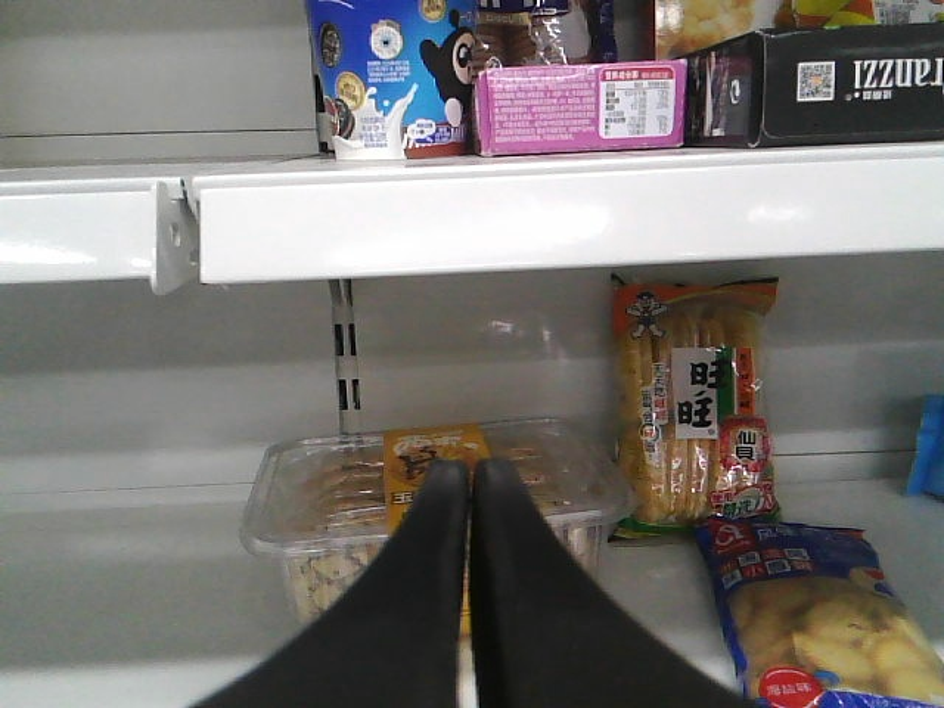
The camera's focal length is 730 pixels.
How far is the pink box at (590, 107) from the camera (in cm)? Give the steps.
True size ≈ 8.8 cm
Edges: (475, 112), (684, 104)
Size in the image = √((684 − 475)² + (112 − 104)²) = 209 px
Depth = focal length × true size ÷ size in the image = 730 × 8.8 ÷ 209 = 30.7 cm
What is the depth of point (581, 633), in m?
0.07
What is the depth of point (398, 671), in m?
0.06
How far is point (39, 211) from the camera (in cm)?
23.5
